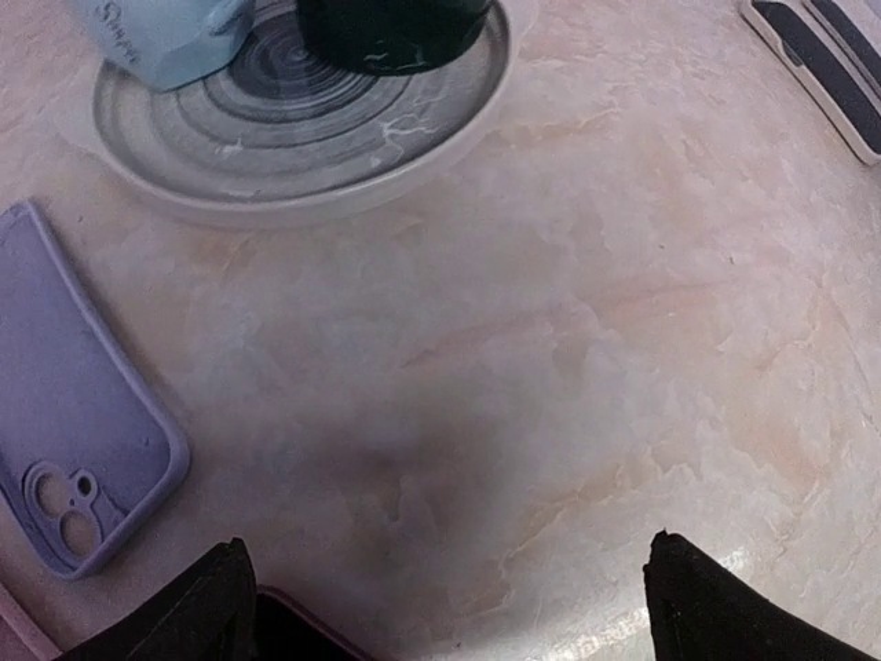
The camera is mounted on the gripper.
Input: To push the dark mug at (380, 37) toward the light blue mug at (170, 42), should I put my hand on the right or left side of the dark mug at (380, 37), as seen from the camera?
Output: right
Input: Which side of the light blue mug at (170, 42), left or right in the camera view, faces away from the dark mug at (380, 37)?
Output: left
